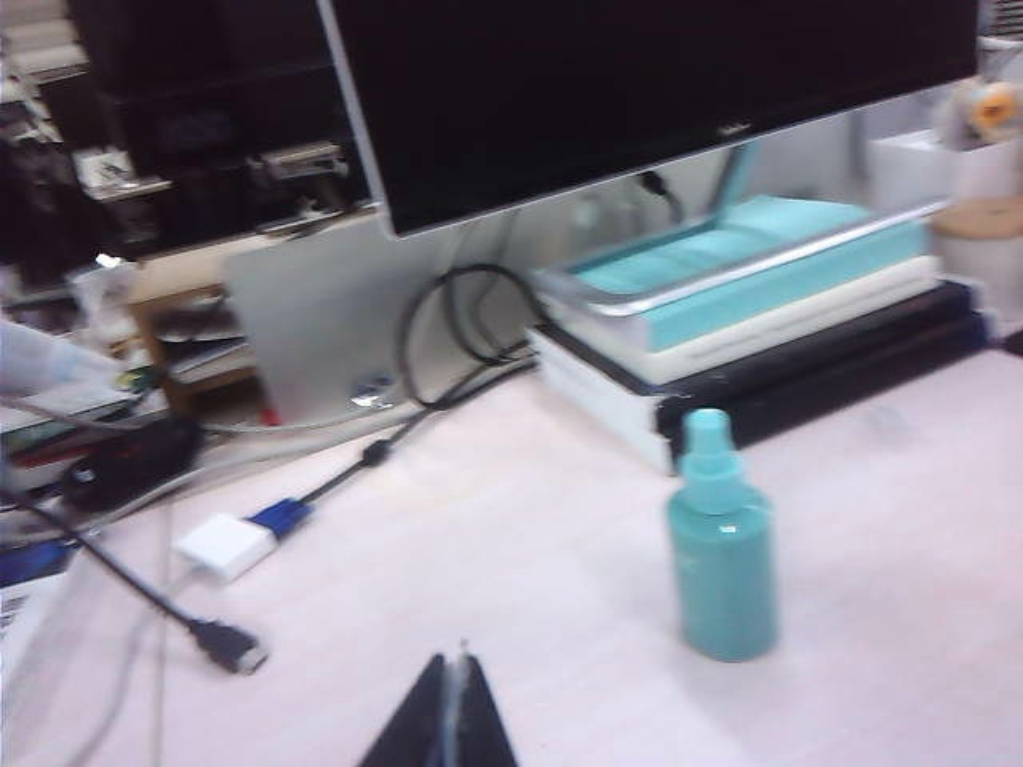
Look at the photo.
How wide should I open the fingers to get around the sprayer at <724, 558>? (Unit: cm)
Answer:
4 centimeters.
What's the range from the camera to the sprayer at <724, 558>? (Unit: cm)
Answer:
31 centimeters.
